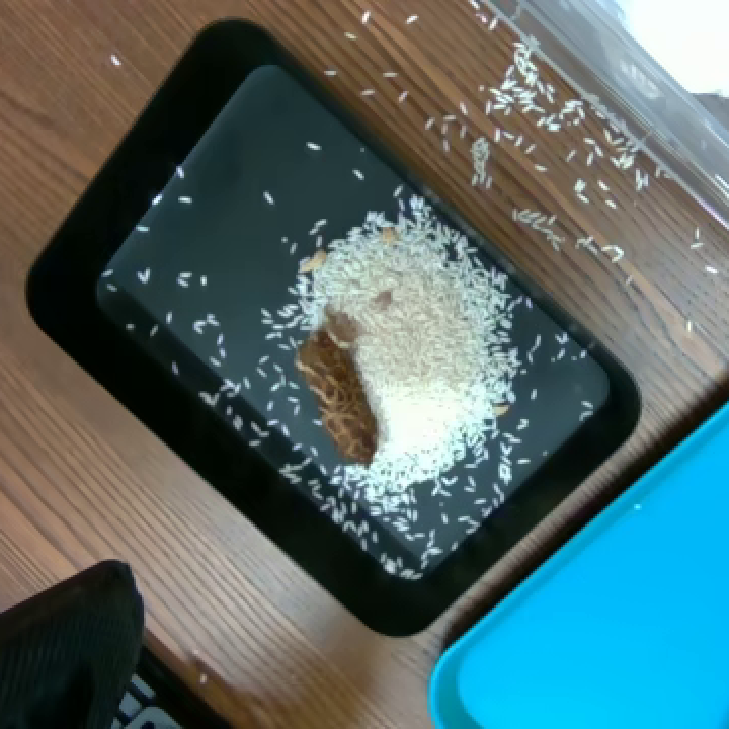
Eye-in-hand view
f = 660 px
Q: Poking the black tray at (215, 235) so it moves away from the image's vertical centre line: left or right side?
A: right
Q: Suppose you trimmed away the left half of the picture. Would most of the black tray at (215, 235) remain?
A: no
